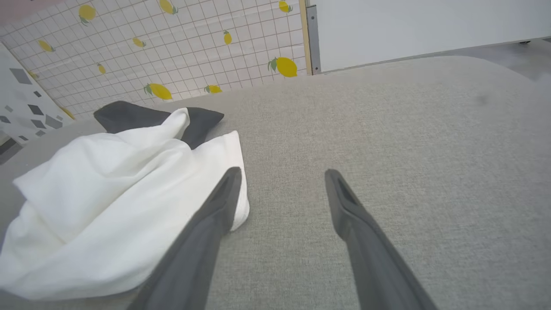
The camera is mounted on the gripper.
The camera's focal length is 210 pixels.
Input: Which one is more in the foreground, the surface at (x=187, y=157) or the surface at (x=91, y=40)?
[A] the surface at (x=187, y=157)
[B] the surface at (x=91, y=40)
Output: [A] the surface at (x=187, y=157)
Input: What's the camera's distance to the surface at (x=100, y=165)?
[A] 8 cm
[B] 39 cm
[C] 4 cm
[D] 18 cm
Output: [D] 18 cm
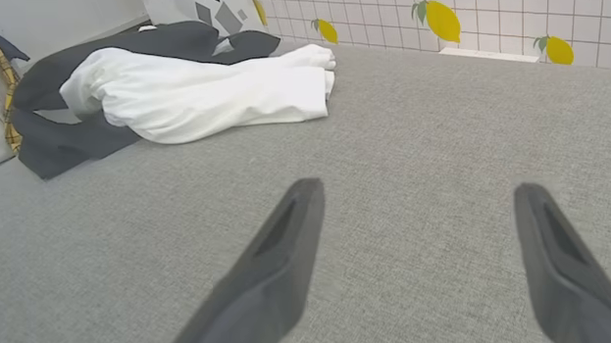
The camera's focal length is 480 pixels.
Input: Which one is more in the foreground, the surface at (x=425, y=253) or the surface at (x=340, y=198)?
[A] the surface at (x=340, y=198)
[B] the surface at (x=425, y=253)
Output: [B] the surface at (x=425, y=253)
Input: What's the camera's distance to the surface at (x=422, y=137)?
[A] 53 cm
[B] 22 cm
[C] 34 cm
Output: [C] 34 cm
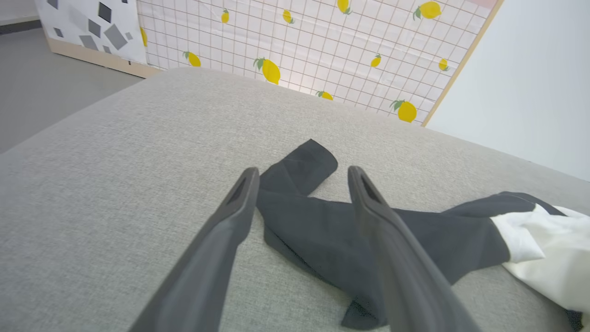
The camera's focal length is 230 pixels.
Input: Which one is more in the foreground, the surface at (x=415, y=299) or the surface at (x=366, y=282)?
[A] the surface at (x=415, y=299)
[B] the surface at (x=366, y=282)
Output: [A] the surface at (x=415, y=299)
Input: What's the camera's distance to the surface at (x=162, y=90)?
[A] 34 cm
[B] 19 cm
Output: [A] 34 cm
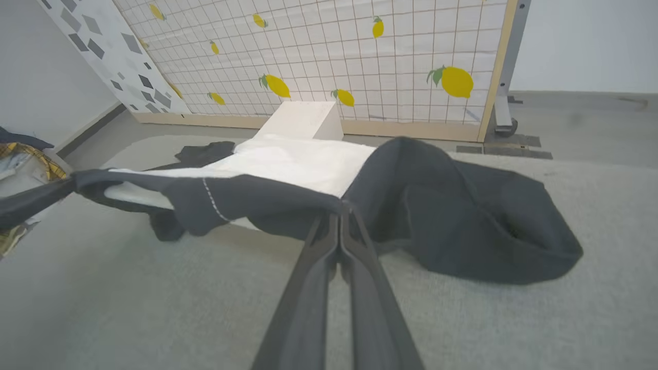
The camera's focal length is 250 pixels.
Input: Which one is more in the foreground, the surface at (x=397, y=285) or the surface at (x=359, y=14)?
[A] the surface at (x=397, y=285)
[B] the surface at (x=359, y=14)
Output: [A] the surface at (x=397, y=285)
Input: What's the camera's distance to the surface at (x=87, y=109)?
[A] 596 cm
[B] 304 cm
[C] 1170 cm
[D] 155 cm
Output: [D] 155 cm
